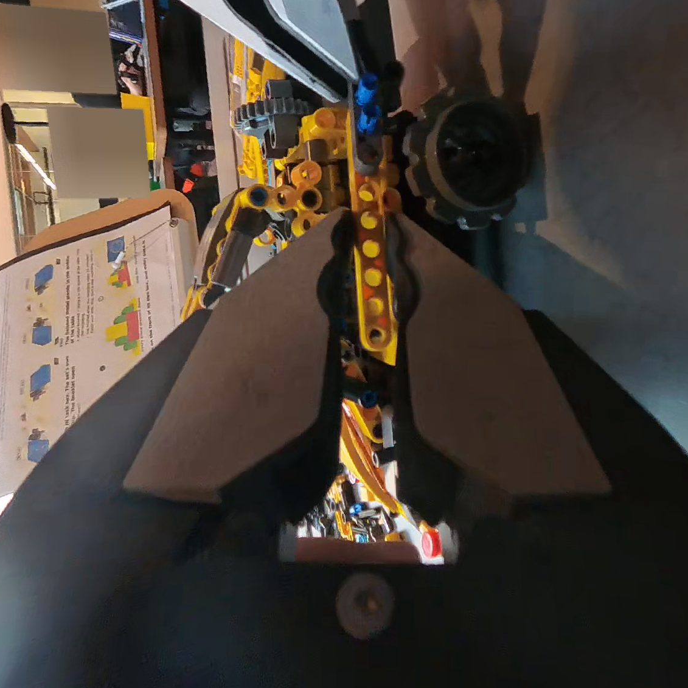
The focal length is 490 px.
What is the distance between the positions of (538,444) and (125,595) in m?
0.054

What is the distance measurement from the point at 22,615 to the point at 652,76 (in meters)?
0.140

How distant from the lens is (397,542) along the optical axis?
0.409 ft

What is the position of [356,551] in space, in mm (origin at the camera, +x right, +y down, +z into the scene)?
(4, 44, 117)

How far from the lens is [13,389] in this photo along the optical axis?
0.596 meters

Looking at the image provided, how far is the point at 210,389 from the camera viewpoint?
0.082 m

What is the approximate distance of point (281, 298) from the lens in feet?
0.322

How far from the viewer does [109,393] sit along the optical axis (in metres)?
0.083

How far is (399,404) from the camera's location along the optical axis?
0.256 feet

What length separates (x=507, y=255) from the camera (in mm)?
154

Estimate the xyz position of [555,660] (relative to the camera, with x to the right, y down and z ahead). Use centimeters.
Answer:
(2.0, 2.9, 5.1)

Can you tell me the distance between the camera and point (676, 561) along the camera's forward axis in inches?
2.36

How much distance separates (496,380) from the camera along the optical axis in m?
0.081

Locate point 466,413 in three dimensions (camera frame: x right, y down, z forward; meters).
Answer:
(0.019, 0.010, 0.076)
